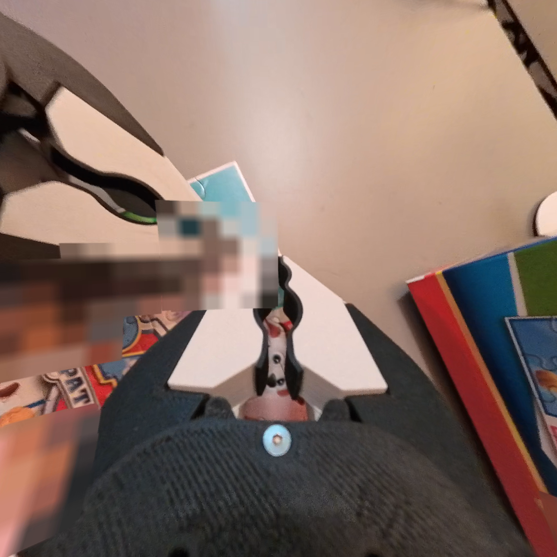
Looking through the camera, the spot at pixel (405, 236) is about 16.9 cm away.
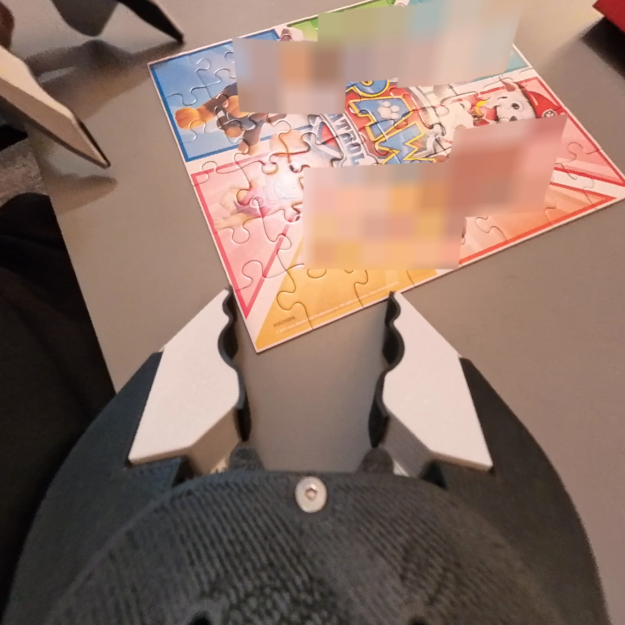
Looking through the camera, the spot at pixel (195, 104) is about 18.7 cm away.
